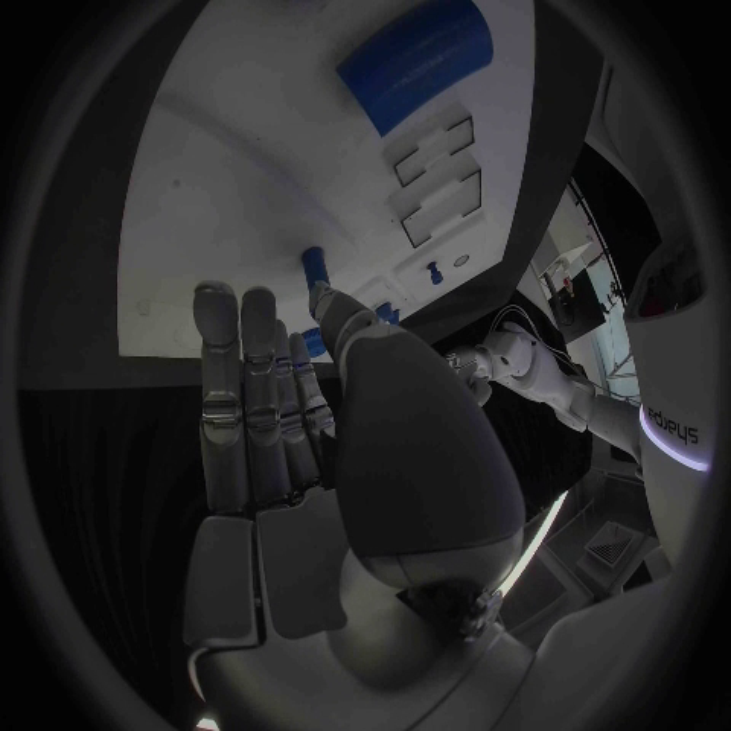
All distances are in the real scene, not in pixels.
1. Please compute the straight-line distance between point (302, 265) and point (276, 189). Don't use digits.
Six centimetres
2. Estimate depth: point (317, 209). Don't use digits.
Eleven centimetres
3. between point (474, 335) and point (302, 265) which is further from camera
Point (474, 335)
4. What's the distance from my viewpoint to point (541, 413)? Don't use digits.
One hundred two centimetres
